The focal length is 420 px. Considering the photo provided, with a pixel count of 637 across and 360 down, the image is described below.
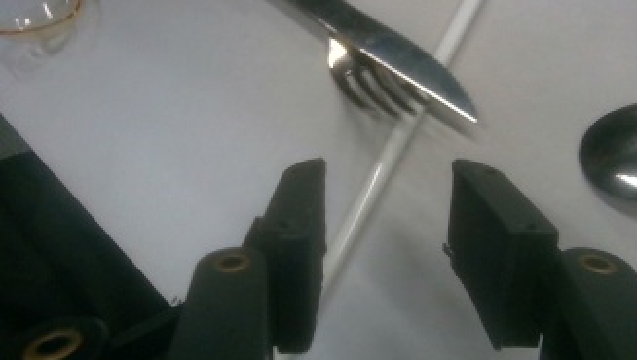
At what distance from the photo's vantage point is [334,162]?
0.145 m

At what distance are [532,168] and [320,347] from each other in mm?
86

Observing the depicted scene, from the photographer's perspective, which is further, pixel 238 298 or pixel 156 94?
pixel 156 94

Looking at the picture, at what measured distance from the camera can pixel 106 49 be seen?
18.5 centimetres

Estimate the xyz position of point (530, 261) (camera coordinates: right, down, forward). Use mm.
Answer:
(36, 14, 70)

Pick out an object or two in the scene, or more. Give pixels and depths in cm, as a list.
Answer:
- wooden-handled knife [376,34]: 15.7 cm
- thin white stick [373,185]: 13.9 cm
- amber plastic spoon [43,12]: 20.2 cm
- fork [373,84]: 15.4 cm

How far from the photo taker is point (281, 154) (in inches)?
5.87

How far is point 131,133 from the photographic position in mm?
163

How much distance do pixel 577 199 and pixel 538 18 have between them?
7.7 centimetres

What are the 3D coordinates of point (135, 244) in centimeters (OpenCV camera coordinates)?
(-5.9, 2.1, 14.3)

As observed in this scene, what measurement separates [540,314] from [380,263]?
0.060 m

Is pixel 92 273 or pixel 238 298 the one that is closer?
pixel 238 298

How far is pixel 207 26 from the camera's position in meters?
0.182

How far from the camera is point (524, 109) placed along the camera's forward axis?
0.142 meters

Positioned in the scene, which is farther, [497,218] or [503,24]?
[503,24]

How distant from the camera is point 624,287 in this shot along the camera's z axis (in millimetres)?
59

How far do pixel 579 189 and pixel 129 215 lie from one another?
0.483ft

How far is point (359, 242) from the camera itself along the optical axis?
0.431 feet
